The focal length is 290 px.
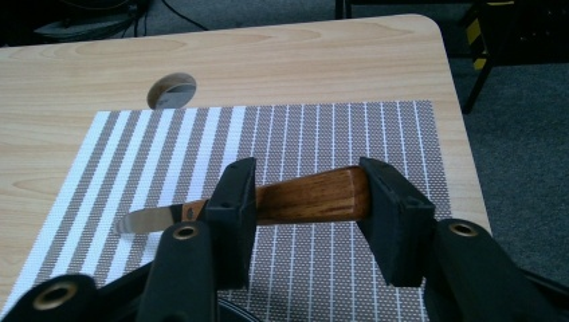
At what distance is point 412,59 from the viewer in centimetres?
25.5

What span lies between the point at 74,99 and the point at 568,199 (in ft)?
3.90

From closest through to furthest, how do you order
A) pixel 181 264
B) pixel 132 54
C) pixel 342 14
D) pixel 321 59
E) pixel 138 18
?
pixel 181 264, pixel 321 59, pixel 132 54, pixel 342 14, pixel 138 18

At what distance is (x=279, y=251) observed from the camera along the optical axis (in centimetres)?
19.3

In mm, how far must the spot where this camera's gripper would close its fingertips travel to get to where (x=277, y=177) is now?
108

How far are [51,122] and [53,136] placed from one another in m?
0.02

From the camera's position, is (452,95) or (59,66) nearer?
(452,95)

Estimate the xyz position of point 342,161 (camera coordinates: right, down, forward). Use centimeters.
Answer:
(4.4, 0.1, 21.8)

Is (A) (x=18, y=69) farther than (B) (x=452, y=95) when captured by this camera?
Yes

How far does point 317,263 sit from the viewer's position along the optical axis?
7.33 inches

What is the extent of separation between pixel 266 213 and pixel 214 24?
4.842 feet

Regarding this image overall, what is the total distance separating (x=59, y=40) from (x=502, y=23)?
191.6cm

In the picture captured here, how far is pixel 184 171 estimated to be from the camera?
0.769 feet

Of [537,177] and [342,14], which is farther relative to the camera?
[537,177]

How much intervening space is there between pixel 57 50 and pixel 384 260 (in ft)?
1.40

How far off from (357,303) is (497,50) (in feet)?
3.24

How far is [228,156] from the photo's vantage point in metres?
0.23

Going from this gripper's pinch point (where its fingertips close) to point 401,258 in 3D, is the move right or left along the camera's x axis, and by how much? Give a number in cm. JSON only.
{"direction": "right", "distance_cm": 2.1}

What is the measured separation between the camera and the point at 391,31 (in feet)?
0.90

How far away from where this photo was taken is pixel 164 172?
0.776 ft

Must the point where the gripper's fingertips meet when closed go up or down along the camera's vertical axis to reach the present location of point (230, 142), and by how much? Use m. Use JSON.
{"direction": "up", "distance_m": 0.021}

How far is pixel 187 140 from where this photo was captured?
0.817 ft

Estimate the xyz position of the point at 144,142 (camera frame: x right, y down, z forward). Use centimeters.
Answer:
(-12.2, -1.6, 25.5)

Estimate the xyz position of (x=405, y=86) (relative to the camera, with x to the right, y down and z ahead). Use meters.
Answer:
(0.102, -0.062, 0.243)

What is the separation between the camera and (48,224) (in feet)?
0.75

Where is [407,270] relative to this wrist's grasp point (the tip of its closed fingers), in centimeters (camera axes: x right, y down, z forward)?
(2.3, 2.1, -3.8)

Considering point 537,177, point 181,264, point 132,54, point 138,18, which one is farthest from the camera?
point 138,18
